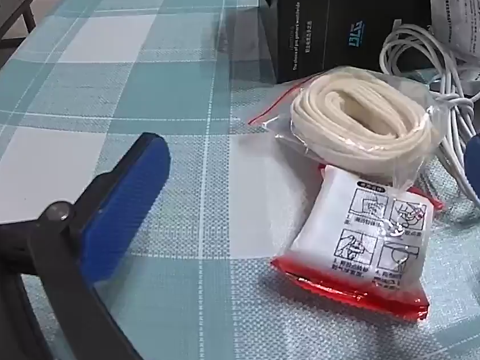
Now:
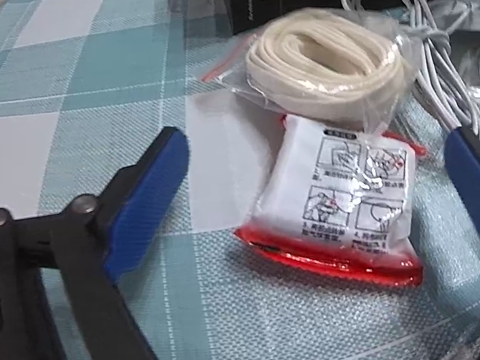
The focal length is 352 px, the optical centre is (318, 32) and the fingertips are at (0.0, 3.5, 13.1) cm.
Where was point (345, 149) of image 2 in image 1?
[374, 199]
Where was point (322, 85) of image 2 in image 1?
[360, 143]
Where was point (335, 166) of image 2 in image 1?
[364, 214]
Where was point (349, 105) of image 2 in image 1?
[382, 162]
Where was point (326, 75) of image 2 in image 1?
[363, 134]
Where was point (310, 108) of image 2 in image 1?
[347, 161]
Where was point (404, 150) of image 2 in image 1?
[424, 204]
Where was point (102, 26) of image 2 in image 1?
[150, 56]
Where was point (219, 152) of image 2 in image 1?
[258, 189]
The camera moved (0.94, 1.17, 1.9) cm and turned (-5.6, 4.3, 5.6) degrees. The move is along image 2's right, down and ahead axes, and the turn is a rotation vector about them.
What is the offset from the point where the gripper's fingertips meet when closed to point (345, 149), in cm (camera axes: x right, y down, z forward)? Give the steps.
Same point in image 1: (374, 199)
Lens distortion: too large to triangulate
Depth ~ 12.0 cm
Right of the camera = (x - centre x) * depth / focal length = (345 - 318) * 12.0 / 352 = 0.9 cm
Down from the camera = (y - centre y) * depth / focal length = (149 - 32) * 12.0 / 352 = 4.0 cm
From the fingertips = (right, down, depth) - fingertips = (0.9, 4.0, 12.0) - (0.0, 3.5, 13.1) = (0.9, 0.5, -1.1) cm
Between the fingers? yes
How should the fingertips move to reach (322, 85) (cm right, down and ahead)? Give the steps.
Same point in image 1: (360, 143)
Lens distortion: too large to triangulate
Depth ~ 13.3 cm
Right of the camera = (x - centre x) * depth / focal length = (322 - 318) * 13.3 / 352 = 0.2 cm
Down from the camera = (y - centre y) * depth / focal length = (85 - 32) * 13.3 / 352 = 2.0 cm
From the fingertips = (right, down, depth) - fingertips = (0.2, 2.0, 13.3) - (0.0, 3.5, 13.1) = (0.2, -1.5, 0.2) cm
Between the fingers? maybe
